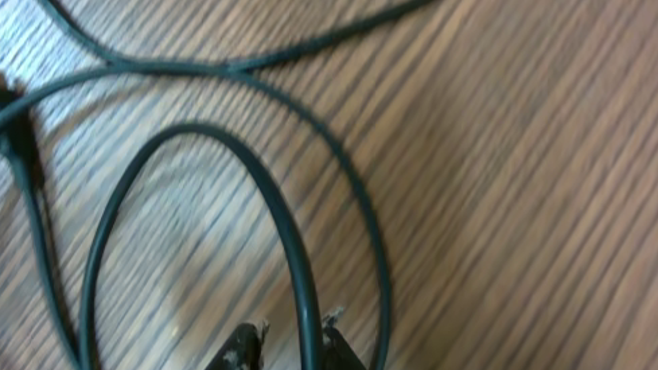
Along where the gripper points, the separation between its tips and the plug at (15, 139) is 71 millimeters.
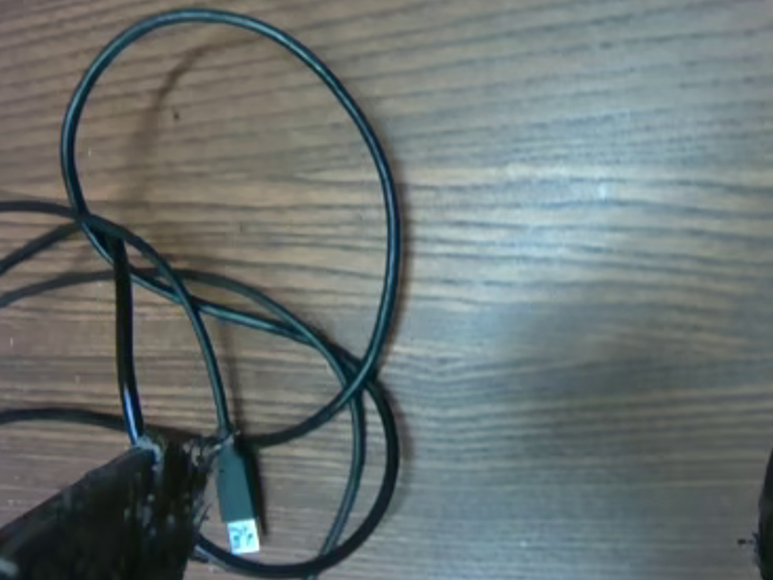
Along where the gripper points, the separation between its tips and the plug at (234, 469) is 129 millimeters.
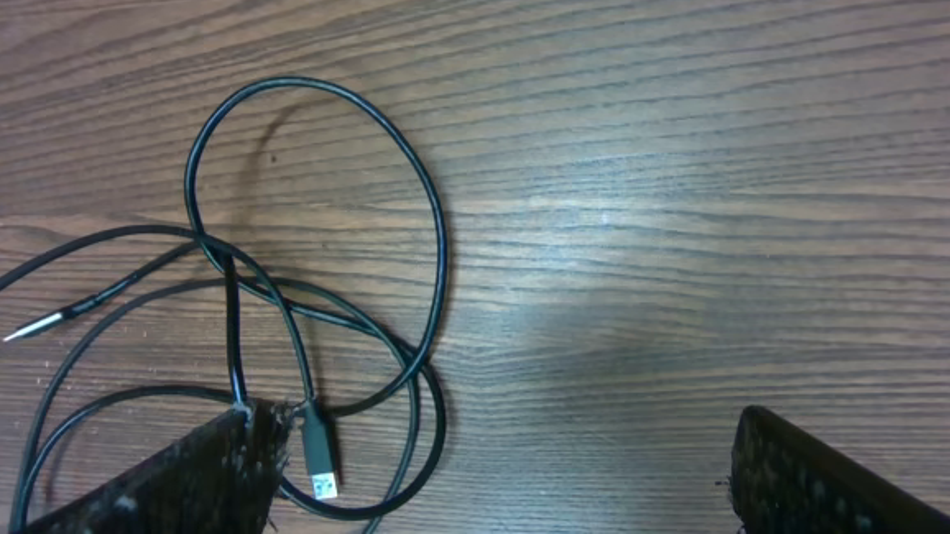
Along where the gripper points, the separation between its tips and the plug at (316, 429) is 129 millimeters.
